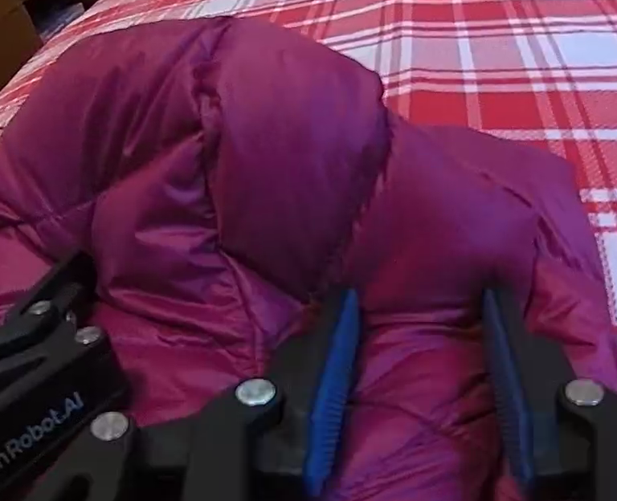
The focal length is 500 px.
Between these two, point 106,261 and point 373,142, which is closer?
point 373,142

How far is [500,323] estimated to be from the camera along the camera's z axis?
0.095 metres

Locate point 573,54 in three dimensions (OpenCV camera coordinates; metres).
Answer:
(0.139, -0.103, 0.218)

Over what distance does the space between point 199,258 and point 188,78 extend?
4.6 centimetres

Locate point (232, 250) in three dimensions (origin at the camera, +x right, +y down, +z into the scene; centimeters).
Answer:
(-1.9, 0.0, 12.5)

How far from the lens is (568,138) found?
0.182 m

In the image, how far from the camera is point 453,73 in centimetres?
23.8

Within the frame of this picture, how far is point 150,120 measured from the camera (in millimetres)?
123

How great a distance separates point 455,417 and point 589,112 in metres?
0.164

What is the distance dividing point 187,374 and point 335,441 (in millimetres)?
49

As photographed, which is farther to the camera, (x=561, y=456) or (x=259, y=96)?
(x=259, y=96)

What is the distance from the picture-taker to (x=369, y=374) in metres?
0.109

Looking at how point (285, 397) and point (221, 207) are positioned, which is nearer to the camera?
point (285, 397)

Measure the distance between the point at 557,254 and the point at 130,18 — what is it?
0.550 metres

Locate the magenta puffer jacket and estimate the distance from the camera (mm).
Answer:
(271,191), 116 mm

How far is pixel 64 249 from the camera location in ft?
0.494

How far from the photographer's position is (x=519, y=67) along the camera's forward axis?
0.737 ft

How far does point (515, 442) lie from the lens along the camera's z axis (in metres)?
0.073
